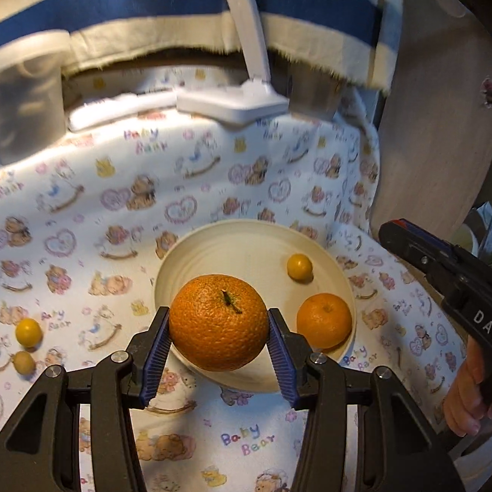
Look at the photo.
Input: One person says the mandarin located at (218, 316) is left of the tiny yellow fruit located at (298, 263) in the camera view; another says right. Which word did the correct person use: right or left?
Output: left
Input: Working left-to-right across the frame, which of the tiny yellow fruit located at (298, 263) and the mandarin located at (218, 316) gets handled last, the tiny yellow fruit located at (298, 263) or the mandarin located at (218, 316)?
Output: the tiny yellow fruit
Input: Suppose the tiny yellow fruit located at (298, 263) and the mandarin located at (218, 316) were shifted, keeping their distances from the camera, so it looked straight through both. Which would be in front, the tiny yellow fruit located at (298, 263) or the mandarin located at (218, 316)?
Output: the mandarin
